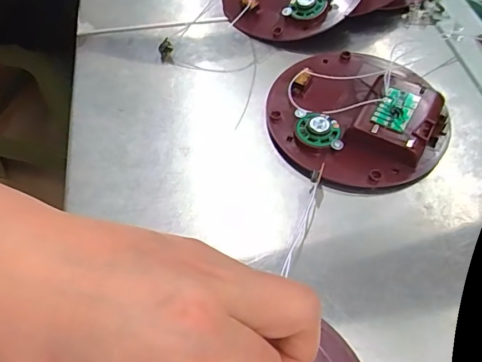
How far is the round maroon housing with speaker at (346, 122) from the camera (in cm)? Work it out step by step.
Opposite edges: (266, 122), (450, 122)
True span ≈ 12.3 cm
Span in pixels = 450 - 266 = 184 px
Focal length ≈ 440 px
Distance from the camera = focal length · true span / span in pixels = 440 · 12.3 / 184 = 29.4 cm
